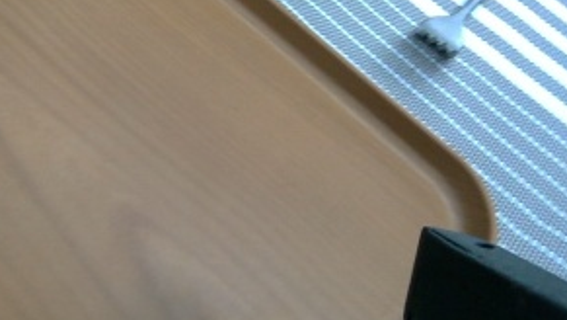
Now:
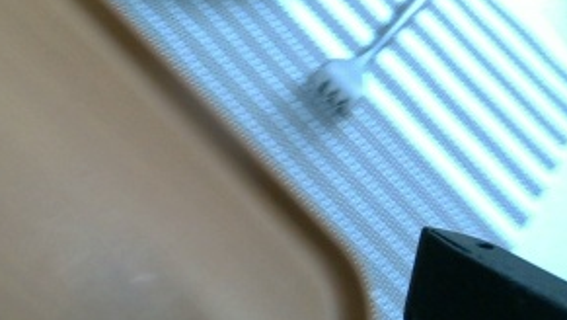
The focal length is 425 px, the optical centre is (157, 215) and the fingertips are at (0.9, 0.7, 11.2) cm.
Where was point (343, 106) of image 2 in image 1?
[444, 54]
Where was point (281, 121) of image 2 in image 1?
[387, 70]
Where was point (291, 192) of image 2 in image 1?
[406, 118]
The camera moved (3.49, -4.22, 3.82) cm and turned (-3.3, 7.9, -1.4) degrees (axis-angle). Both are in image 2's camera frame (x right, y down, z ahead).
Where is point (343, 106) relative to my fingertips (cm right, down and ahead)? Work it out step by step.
In image 1: (444, 54)
Lens distortion: small
With the camera's turn undone = (444, 54) rotated by (3.3, -7.9, 1.4) degrees = (374, 45)
Shift in y = 45 − 106 = -61 px
Pixels from centre = 45 − 215 = -170 px
Depth = (focal length × move down − pixels from centre × move ahead) ÷ shift = (425 × (-4.22) − (-170) × 3.82) ÷ (-61) = (-1793.5 − (-649.4)) ÷ (-61) = -1144.1 ÷ (-61) = 18.8 cm
Right of the camera ≈ 8.3 cm
Down from the camera ≈ -4.9 cm
Offset = (right, down, depth) − fingertips = (8.3, -4.9, 18.8) − (0.9, 0.7, 11.2) = (7.4, -5.6, 7.6) cm
Between the fingers? no
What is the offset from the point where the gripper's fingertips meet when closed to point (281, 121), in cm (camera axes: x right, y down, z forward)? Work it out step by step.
In image 1: (387, 70)
Lens distortion: small
With the camera's turn undone = (387, 70) rotated by (3.3, -7.9, 1.4) degrees = (323, 57)
Shift in y = 57 − 121 = -64 px
Pixels from centre = 57 − 215 = -158 px
Depth = (focal length × move down − pixels from centre × move ahead) ÷ shift = (425 × (-4.22) − (-158) × 3.82) ÷ (-64) = (-1793.5 − (-603.56)) ÷ (-64) = -1189.94 ÷ (-64) = 18.6 cm
Right of the camera = (x − centre x) × depth ÷ focal length = (281 − 157) × 18.6 ÷ 425 = 5.4 cm
Down from the camera = (y − centre y) × depth ÷ focal length = (121 − 215) × 18.6 ÷ 425 = -4.1 cm
Offset = (right, down, depth) − fingertips = (5.4, -4.1, 18.6) − (0.9, 0.7, 11.2) = (4.5, -4.8, 7.4) cm
Between the fingers? no
